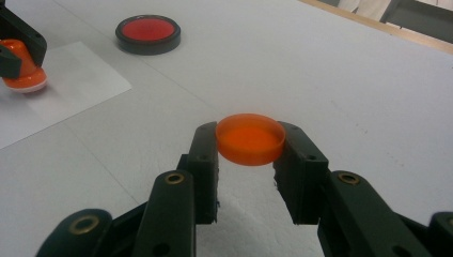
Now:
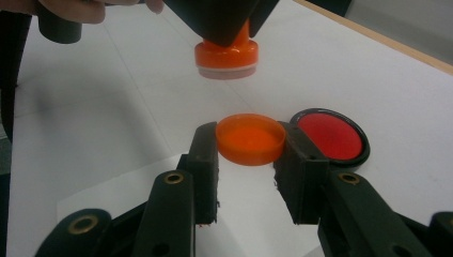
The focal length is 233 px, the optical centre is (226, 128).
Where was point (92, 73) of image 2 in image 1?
out of view
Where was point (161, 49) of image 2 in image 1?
out of view
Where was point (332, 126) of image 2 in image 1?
[154, 24]
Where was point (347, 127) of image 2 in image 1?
[166, 23]
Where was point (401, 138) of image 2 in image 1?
[215, 29]
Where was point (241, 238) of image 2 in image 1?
[64, 97]
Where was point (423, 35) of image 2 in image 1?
out of view
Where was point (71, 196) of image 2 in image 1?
out of view
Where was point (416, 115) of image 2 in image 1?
[233, 15]
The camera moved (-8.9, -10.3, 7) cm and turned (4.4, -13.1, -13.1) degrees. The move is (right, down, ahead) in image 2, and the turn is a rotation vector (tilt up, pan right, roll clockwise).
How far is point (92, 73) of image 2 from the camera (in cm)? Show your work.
Same point in image 1: out of view, so can't triangulate
Depth ~ 25.5 cm
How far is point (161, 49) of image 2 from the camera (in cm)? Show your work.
Same point in image 1: out of view, so can't triangulate
Depth ~ 30.3 cm
